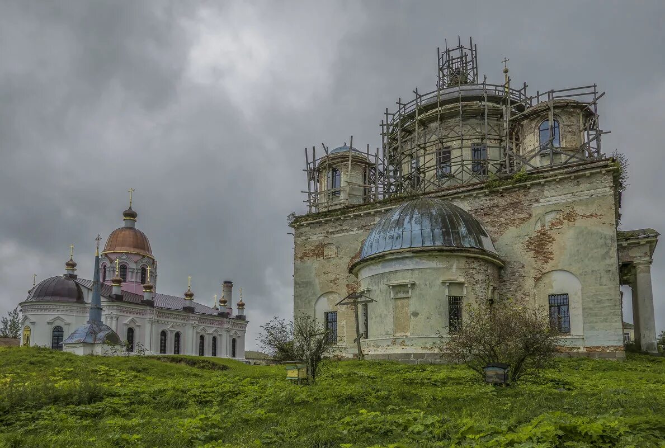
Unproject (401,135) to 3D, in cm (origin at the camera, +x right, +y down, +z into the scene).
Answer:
(378, -482, 3017)

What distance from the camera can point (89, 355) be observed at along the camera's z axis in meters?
22.3

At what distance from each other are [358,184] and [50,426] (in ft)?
74.5

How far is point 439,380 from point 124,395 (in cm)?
686

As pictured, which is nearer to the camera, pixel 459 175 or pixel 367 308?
pixel 367 308

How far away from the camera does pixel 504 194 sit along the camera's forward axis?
75.3ft

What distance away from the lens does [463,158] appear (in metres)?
27.0

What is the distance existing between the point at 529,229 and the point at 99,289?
934 inches

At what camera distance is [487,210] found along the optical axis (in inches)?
915

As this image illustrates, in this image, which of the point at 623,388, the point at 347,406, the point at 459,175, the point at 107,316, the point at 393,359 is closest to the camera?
the point at 347,406

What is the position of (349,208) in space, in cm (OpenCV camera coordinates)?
(85, -77, 2705)

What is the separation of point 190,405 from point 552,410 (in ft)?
19.8

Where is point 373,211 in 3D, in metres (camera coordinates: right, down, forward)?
(1.93, -0.61, 26.14)

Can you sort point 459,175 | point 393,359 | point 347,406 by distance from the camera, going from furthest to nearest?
point 459,175 → point 393,359 → point 347,406

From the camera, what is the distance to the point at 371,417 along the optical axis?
7477 mm

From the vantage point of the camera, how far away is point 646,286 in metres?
22.9

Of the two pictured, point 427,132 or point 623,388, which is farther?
point 427,132

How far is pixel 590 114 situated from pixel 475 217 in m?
7.16

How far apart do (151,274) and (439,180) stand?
3075 centimetres

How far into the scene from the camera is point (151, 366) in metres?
18.3

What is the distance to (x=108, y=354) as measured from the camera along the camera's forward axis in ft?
82.6

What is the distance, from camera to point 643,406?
8344 millimetres

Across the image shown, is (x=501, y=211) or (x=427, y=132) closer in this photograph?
(x=501, y=211)
